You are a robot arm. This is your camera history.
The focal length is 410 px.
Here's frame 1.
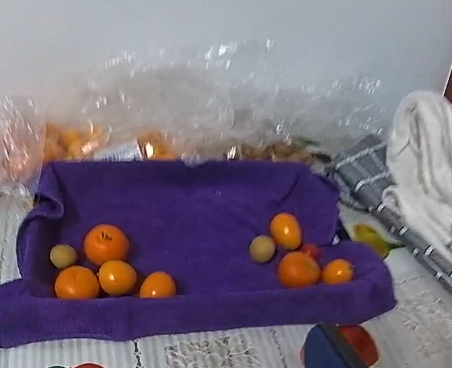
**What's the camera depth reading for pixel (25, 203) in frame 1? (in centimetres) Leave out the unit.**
43.6

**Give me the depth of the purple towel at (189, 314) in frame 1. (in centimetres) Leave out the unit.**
33.4

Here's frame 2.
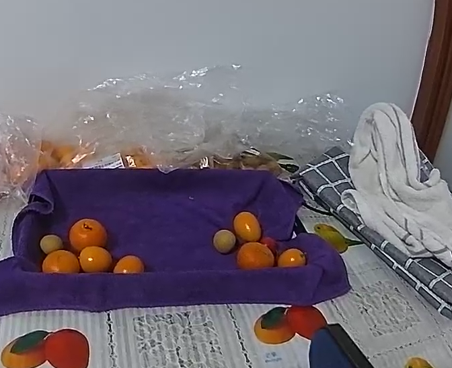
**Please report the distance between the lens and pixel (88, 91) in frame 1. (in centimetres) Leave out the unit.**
50.5

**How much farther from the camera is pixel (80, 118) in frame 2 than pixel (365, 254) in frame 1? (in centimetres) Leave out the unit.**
15.8

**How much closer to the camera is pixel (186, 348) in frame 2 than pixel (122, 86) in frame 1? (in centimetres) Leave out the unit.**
14.7

